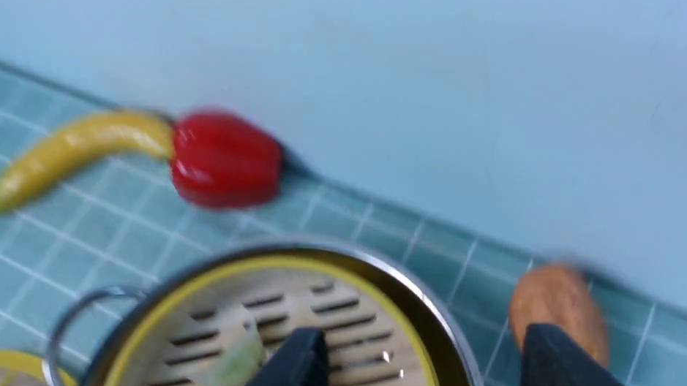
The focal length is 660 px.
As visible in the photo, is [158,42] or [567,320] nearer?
[567,320]

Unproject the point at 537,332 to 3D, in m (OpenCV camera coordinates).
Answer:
(0.032, 0.023, 0.108)

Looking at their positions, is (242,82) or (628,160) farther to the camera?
(242,82)

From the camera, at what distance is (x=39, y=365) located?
1.807ft

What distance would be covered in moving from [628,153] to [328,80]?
0.200 metres

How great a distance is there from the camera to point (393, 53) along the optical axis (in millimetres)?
393

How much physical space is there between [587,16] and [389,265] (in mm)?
228

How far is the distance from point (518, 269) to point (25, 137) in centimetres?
48.2

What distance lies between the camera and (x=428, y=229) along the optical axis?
557 mm

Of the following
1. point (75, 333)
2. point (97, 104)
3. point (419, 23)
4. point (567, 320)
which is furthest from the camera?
point (97, 104)

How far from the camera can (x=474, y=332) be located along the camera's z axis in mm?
509

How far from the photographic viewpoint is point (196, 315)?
45.9 cm

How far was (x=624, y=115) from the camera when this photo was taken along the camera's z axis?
0.342 metres

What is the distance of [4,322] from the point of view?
580mm

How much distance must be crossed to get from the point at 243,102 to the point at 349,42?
6.34 inches

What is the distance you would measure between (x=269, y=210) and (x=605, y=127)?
0.319 metres

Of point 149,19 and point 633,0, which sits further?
point 149,19

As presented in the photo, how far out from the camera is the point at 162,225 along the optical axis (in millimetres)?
602

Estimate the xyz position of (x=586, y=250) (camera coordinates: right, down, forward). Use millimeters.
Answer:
(183, 43, 487)

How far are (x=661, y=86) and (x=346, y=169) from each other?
11.38 inches

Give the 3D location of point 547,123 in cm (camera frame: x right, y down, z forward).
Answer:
(11.9, -4.1, 38.0)

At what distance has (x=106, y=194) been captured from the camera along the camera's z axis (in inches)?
24.55

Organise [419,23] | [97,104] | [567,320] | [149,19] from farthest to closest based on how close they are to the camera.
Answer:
1. [97,104]
2. [149,19]
3. [567,320]
4. [419,23]
